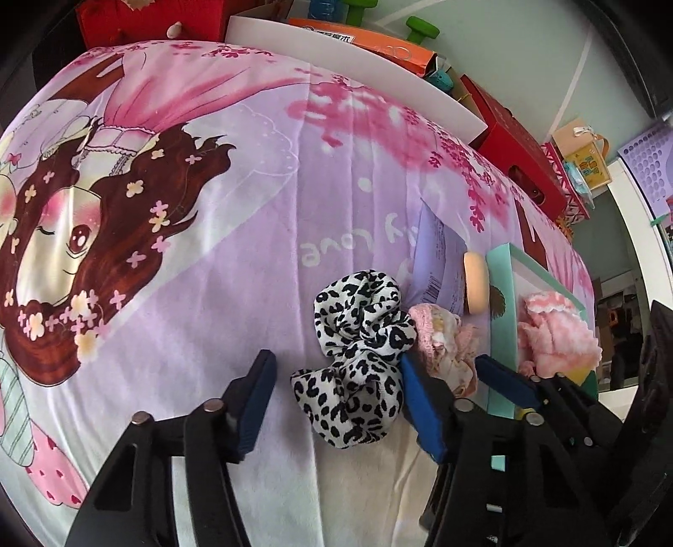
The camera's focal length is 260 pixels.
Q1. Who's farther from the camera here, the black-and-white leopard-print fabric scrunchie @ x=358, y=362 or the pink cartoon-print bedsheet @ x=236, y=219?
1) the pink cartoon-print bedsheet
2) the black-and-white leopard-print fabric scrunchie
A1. 1) the pink cartoon-print bedsheet

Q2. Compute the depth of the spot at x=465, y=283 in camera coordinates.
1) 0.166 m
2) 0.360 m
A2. 1) 0.166 m

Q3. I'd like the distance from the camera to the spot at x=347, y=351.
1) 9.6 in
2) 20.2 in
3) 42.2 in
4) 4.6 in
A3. 4) 4.6 in

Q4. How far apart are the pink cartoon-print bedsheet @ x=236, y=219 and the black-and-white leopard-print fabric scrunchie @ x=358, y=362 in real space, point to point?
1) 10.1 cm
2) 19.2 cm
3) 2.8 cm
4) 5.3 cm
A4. 1) 10.1 cm

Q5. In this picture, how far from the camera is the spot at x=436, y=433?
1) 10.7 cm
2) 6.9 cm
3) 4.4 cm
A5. 2) 6.9 cm

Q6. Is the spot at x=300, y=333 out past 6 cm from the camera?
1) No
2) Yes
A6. 2) Yes

